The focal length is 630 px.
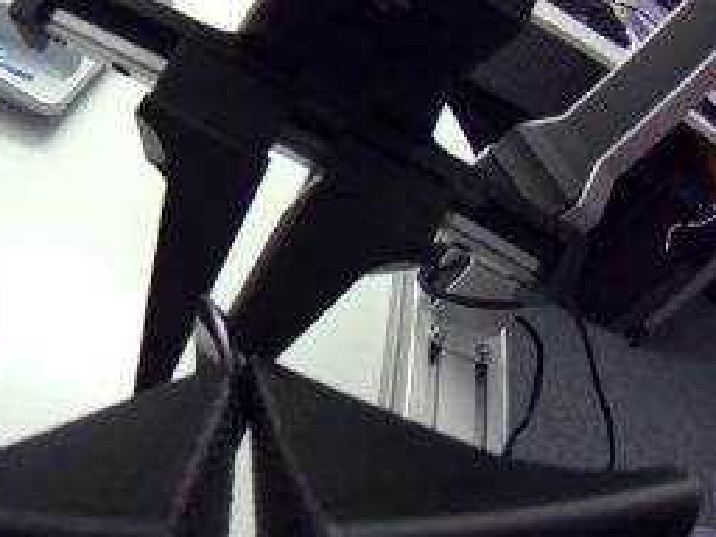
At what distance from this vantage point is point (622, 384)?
1737 mm

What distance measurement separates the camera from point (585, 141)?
0.38 metres

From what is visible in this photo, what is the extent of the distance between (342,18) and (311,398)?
83mm

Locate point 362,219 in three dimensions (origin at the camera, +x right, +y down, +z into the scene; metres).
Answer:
(0.001, -0.011, 0.137)

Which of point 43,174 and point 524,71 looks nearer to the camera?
point 43,174

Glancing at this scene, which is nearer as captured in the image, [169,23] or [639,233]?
[169,23]

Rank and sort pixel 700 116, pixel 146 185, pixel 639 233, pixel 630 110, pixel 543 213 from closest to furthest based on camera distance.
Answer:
1. pixel 543 213
2. pixel 630 110
3. pixel 146 185
4. pixel 700 116
5. pixel 639 233

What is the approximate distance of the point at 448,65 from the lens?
0.418 feet

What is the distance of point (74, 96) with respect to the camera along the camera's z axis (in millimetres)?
466

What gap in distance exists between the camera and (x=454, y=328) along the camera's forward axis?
44.2cm

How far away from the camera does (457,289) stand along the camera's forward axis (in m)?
0.43

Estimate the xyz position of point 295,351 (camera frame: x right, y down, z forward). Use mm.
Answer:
(-41, 56, 424)

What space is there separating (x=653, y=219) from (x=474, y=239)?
5.309 feet

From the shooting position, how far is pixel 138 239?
0.42 metres

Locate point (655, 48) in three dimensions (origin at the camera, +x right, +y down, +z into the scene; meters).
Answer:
(0.193, -0.131, 0.352)

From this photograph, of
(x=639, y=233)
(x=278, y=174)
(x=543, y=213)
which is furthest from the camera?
(x=639, y=233)

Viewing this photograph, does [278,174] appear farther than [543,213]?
Yes

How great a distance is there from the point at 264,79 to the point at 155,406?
8.5 cm

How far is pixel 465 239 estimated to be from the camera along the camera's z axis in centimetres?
16.7

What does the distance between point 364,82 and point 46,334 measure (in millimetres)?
286

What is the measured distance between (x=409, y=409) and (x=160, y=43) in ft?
0.98

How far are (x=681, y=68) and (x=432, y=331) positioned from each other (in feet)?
0.79

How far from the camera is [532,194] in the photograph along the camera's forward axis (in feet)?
1.23
